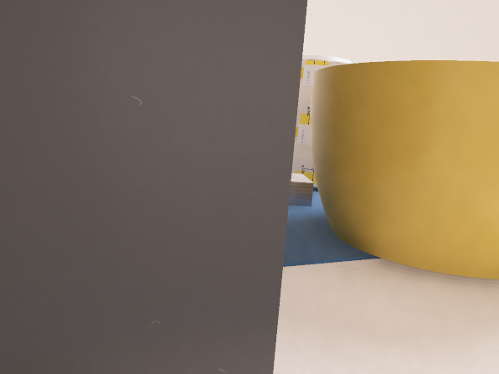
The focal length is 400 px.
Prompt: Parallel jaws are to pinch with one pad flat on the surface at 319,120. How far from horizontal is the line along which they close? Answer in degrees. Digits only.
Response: 5

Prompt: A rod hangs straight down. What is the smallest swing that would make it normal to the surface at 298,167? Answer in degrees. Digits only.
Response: 90

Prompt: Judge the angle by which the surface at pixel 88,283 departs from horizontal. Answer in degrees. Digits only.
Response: 90

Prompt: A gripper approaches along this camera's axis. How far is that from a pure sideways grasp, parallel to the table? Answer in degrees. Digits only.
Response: 10

